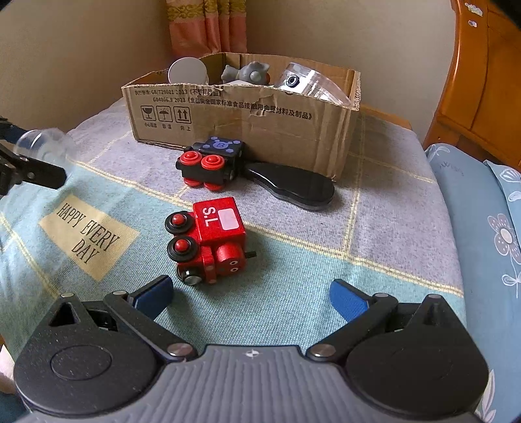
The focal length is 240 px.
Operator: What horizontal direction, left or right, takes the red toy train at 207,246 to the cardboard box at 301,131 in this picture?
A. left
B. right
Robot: B. right
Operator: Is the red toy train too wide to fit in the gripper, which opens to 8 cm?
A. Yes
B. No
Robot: B. No
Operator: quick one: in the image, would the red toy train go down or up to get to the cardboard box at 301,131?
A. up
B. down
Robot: A. up
